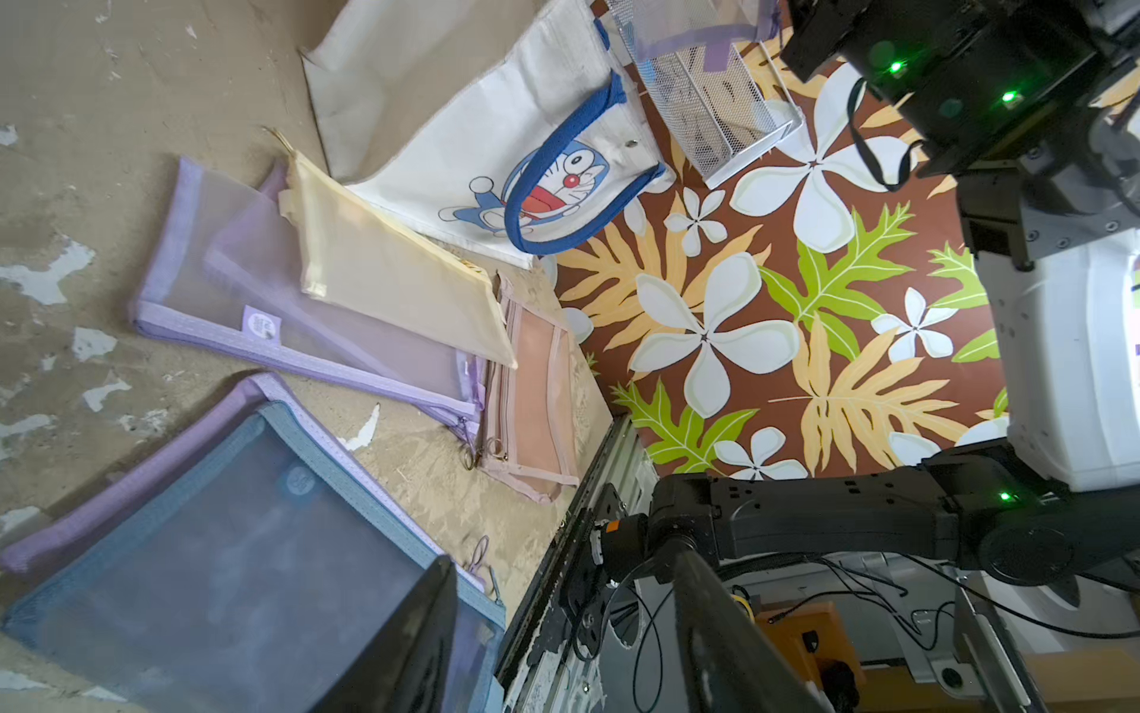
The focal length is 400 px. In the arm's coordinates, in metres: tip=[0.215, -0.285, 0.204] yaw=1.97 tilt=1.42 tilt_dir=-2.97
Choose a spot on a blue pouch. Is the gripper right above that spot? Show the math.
Blue pouch: pixel (217, 555)
Going straight down, the gripper lands at: (188, 681)
Gap right in the image ≈ -0.016 m, after correcting for the viewing angle (in raw pixels, the point is right of the landing spot)
Gap up in the image ≈ 0.042 m
Image right, in the arm's axes = (cos(yaw), sin(yaw)) = (cos(1.97), sin(1.97)) = (-0.389, 0.921)
Image up, in the arm's axes = (-sin(yaw), cos(yaw)) = (-0.921, -0.389)
Move = gap right · image right + gap up · image up = -0.016 · (-0.389, 0.921) + 0.042 · (-0.921, -0.389) = (-0.032, -0.031) m
New position = tip + move = (0.215, -0.285) + (-0.032, -0.031) = (0.183, -0.316) m
Distance to move = √((-0.032)² + (-0.031)²) = 0.045 m
Lined up (within 0.02 m)? 0.045 ≥ 0.02, so no
